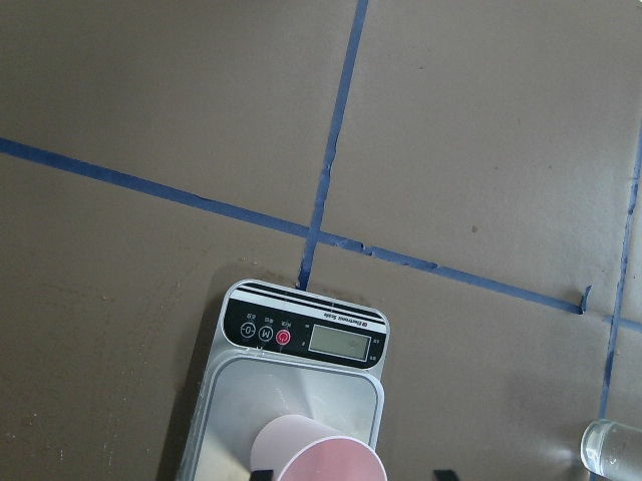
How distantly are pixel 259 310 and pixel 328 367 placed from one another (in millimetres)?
73

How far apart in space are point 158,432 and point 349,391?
0.148 meters

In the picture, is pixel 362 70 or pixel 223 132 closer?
pixel 223 132

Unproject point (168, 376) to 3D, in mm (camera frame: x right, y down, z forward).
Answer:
(-116, 101, 353)

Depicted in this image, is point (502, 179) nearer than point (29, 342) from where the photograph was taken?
No

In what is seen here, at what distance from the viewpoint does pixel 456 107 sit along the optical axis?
466 millimetres

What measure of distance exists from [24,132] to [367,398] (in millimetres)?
323

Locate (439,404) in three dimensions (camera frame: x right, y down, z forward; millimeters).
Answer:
(113, 155, 447)

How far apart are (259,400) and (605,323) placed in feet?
1.386

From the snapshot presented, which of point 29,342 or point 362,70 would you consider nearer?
point 29,342

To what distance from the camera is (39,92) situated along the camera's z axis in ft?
1.071

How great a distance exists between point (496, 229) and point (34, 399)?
42.7cm

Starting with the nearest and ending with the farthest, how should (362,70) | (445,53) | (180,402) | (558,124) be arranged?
(180,402) → (362,70) → (445,53) → (558,124)

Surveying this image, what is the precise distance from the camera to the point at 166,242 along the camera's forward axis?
0.356 m

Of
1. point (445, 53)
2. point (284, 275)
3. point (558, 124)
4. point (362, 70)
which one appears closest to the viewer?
point (284, 275)

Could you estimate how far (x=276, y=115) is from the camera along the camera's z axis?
393mm

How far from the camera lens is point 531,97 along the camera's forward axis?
1.657 ft

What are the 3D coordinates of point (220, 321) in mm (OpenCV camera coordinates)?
(-76, 59, 352)

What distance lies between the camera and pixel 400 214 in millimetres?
437

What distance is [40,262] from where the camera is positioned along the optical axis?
1.061ft

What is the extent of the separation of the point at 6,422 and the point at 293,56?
35.0 centimetres

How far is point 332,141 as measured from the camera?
1.353ft

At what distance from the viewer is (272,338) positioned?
366 mm
